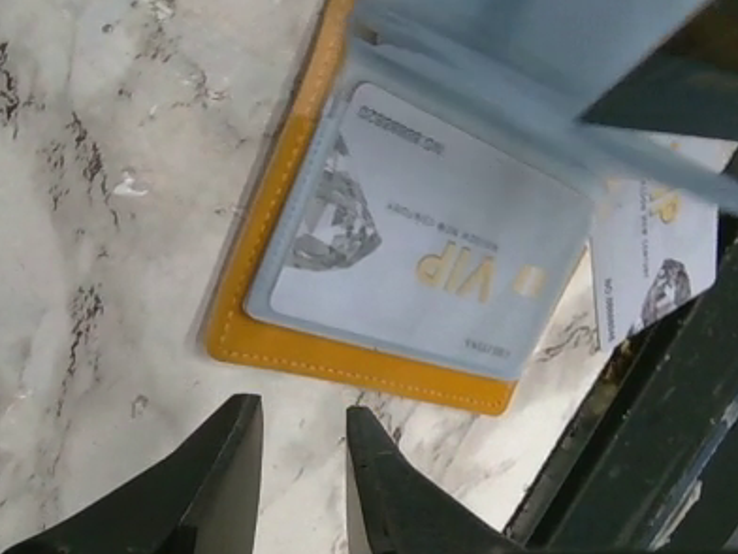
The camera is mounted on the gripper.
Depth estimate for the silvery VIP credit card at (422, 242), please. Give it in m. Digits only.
0.183
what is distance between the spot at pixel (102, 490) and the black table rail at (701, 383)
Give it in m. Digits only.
0.230
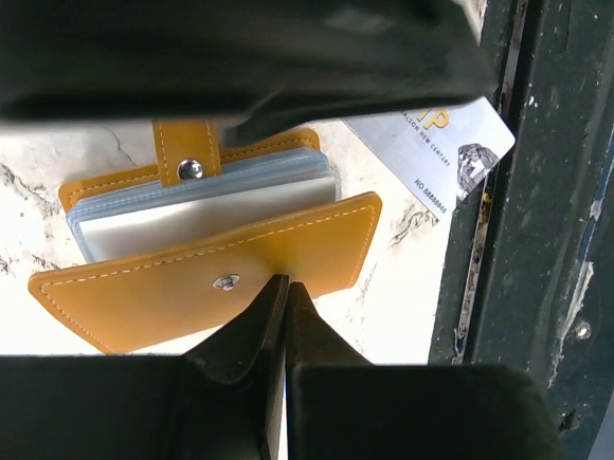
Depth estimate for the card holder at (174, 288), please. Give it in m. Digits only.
0.135
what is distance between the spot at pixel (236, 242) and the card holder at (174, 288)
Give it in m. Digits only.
0.028
